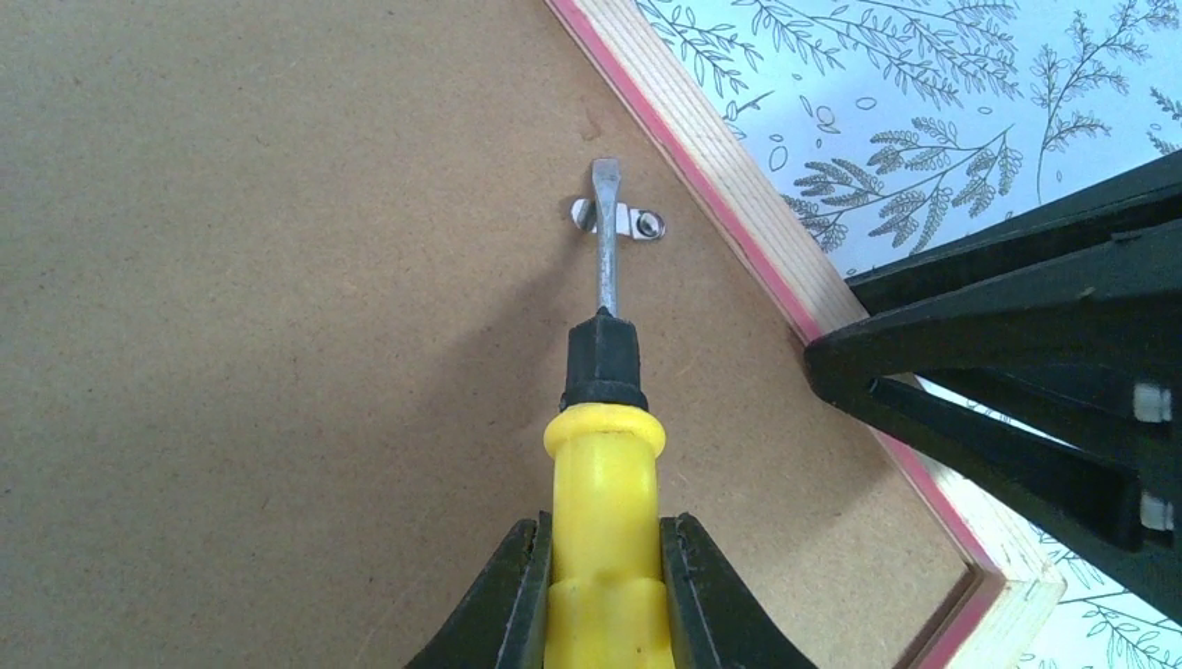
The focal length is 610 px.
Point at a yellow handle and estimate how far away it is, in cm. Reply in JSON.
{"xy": [605, 438], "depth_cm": 8.9}
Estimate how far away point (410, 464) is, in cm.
11.5
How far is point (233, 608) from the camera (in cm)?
10.2
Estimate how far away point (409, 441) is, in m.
0.116
